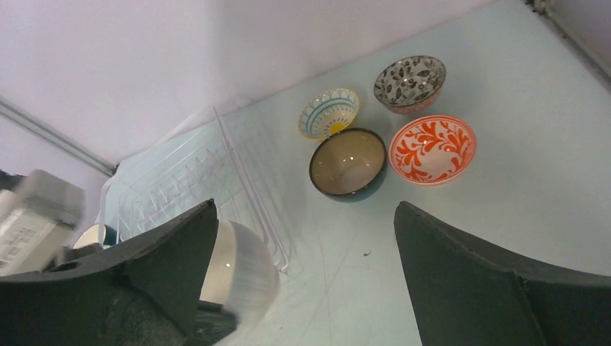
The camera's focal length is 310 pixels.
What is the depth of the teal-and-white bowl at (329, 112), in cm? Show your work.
Physical size ≈ 12.3 cm
Edge pixels: (298, 128), (358, 98)
Size in the image = √((358 − 298)² + (128 − 98)²) = 67 px
Distance from the camera = focal length × physical size ÷ size in the image = 310 × 12.3 ÷ 67 = 56.9 cm
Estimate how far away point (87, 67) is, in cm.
70.1
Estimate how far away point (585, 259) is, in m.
0.33
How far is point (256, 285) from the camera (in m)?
0.27
